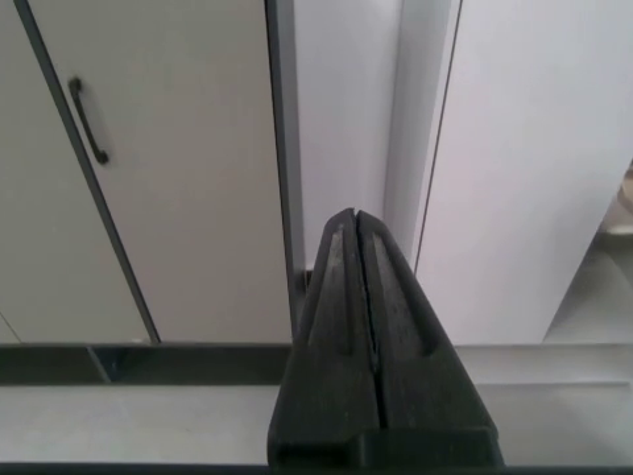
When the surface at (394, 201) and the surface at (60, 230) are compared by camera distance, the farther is the surface at (394, 201).
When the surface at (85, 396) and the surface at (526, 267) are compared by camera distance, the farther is the surface at (85, 396).
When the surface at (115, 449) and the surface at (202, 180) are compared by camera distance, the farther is the surface at (115, 449).
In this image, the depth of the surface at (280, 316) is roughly 745 millimeters.
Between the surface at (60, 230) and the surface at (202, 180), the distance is 243 millimeters.
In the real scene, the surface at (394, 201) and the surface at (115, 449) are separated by 714 millimeters, point to point.
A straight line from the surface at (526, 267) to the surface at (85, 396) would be 895 millimeters long.
